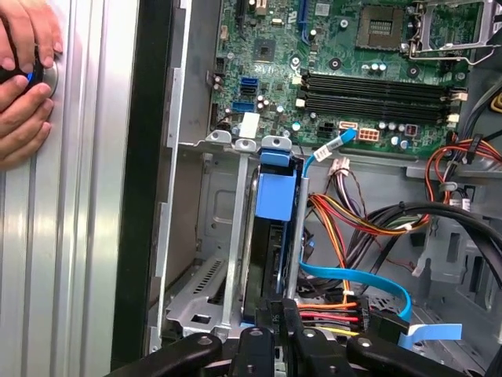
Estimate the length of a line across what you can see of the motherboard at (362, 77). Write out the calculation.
Physical size ≈ 24.6 cm
Edge pixels: (214, 72), (466, 81)
Size in the image = √((466 − 214)² + (81 − 72)²) = 252 px
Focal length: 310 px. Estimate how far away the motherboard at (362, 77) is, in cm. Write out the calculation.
Distance = focal length × physical size / size in the image = 310 × 24.6 / 252 = 30.3 cm
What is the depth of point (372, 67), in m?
0.295
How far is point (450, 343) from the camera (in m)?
0.241
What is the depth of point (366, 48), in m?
0.300
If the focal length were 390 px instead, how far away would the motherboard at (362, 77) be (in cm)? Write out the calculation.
Distance = focal length × physical size / size in the image = 390 × 24.6 / 252 = 38.1 cm
